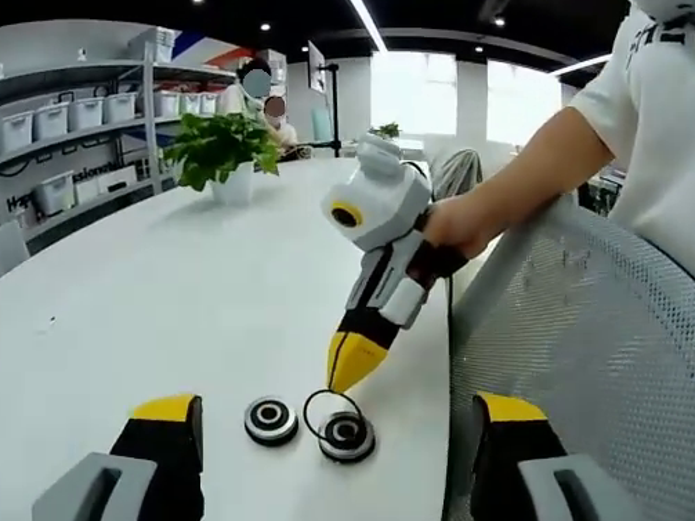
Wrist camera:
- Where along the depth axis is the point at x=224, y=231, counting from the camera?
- About 63.5 centimetres
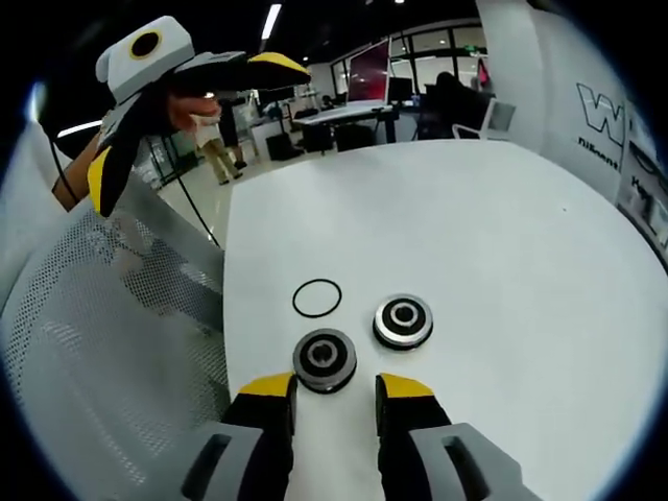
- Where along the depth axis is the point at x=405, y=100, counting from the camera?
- About 186.6 centimetres
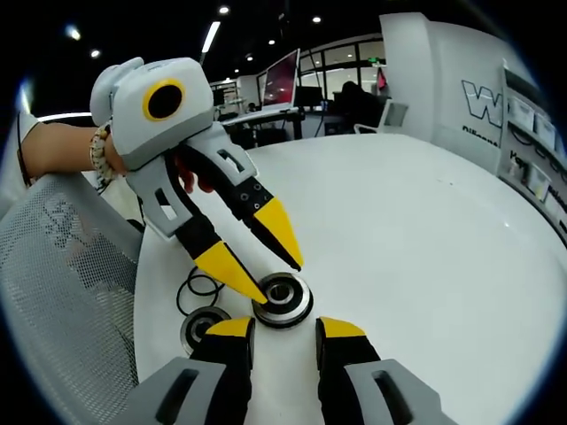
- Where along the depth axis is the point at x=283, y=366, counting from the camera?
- About 9.9 centimetres
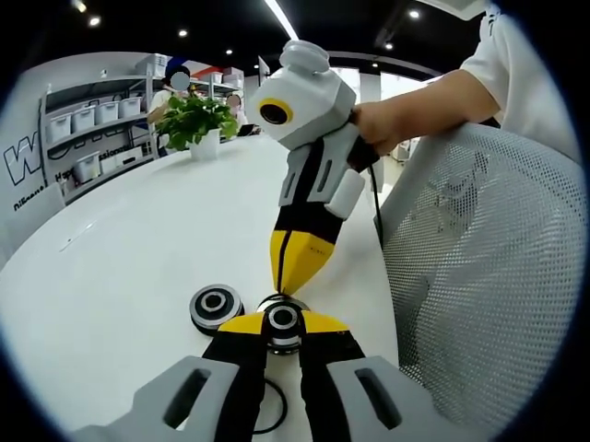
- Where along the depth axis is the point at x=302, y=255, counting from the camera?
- About 12.7 centimetres
